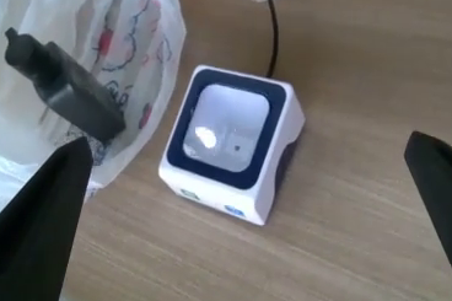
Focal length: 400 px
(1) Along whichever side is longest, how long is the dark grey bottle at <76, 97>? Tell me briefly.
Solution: Somewhere around 14.0 cm.
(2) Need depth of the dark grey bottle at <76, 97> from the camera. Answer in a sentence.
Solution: The camera is 37.0 cm from the dark grey bottle at <76, 97>.
